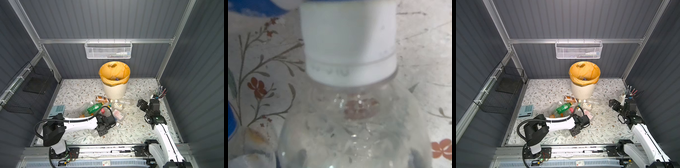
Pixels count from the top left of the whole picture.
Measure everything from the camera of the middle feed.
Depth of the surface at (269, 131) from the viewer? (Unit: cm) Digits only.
14.7
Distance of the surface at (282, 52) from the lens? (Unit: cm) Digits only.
10.6
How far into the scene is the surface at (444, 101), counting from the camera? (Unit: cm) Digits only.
9.0
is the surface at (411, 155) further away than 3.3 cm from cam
Yes.
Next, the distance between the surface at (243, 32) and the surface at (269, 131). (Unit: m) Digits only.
0.077
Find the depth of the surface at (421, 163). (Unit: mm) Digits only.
81
